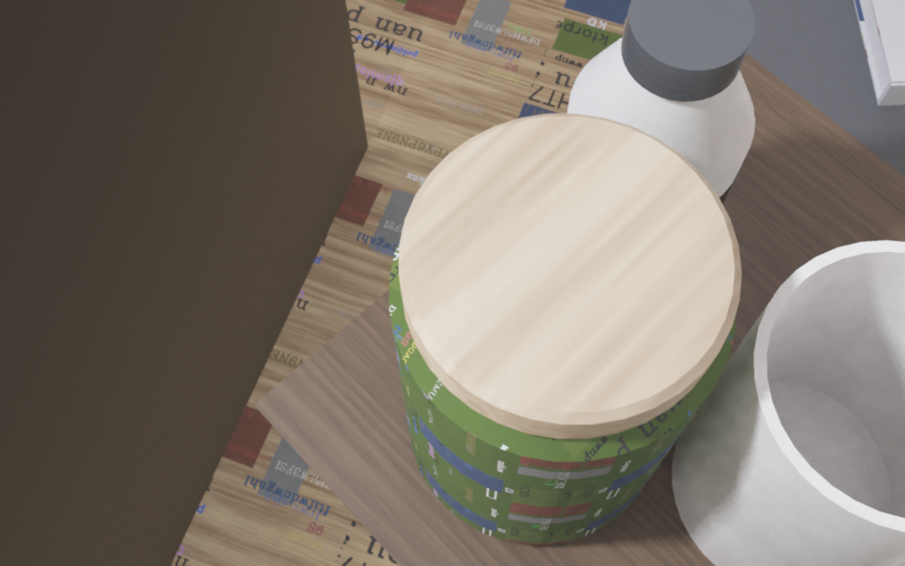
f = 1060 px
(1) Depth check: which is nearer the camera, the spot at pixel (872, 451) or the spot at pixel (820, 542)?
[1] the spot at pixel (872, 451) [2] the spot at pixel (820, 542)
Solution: [2]
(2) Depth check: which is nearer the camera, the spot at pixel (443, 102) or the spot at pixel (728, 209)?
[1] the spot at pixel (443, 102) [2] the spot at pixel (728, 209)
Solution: [2]
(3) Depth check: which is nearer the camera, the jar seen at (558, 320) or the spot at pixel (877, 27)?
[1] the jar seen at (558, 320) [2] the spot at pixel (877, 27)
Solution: [1]
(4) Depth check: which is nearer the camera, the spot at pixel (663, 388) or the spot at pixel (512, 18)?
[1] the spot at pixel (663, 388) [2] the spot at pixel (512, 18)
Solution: [1]
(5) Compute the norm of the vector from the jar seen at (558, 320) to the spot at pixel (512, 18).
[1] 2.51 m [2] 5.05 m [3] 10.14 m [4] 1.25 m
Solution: [4]
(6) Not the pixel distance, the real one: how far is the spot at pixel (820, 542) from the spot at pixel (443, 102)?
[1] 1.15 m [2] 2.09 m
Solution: [1]
